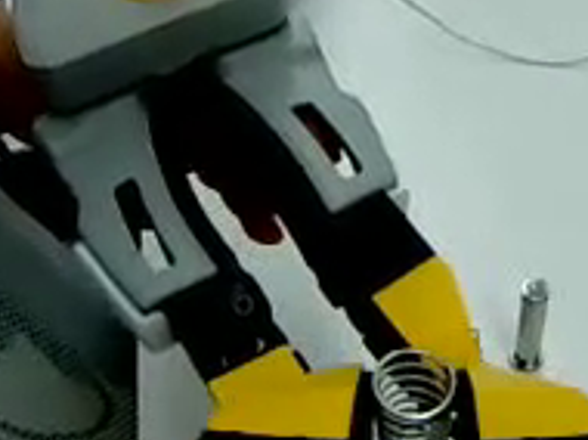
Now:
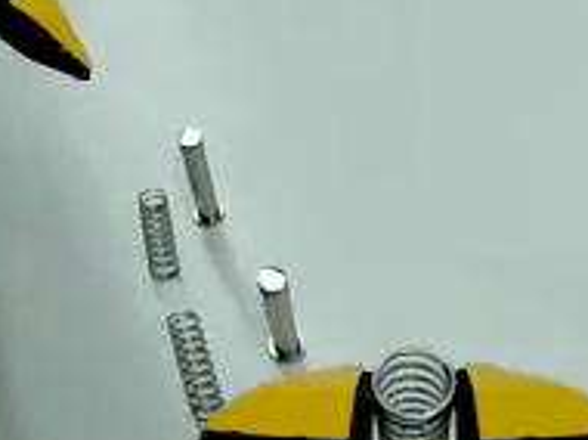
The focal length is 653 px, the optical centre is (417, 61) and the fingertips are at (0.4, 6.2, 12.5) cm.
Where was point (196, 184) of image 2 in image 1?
[525, 335]
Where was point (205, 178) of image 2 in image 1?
[538, 332]
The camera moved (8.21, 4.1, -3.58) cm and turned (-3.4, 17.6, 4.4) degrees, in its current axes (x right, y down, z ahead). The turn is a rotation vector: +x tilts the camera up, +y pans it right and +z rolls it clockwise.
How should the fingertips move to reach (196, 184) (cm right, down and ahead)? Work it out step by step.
Match in image 1: (525, 335)
Lens distortion: too large to triangulate
Estimated depth ≈ 30.5 cm
Right of the camera ≈ -10.9 cm
Down from the camera ≈ 6.0 cm
Offset = (right, down, depth) - fingertips = (-10.9, 6.0, 30.5) - (0.4, 6.2, 12.5) = (-11.3, -0.2, 18.0) cm
Between the fingers? no
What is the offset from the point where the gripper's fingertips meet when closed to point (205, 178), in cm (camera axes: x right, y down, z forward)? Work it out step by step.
Match in image 1: (538, 332)
Lens distortion: too large to triangulate
Estimated depth ≈ 30.3 cm
Right of the camera ≈ -10.3 cm
Down from the camera ≈ 5.7 cm
Offset = (right, down, depth) - fingertips = (-10.3, 5.7, 30.3) - (0.4, 6.2, 12.5) = (-10.7, -0.5, 17.8) cm
Between the fingers? no
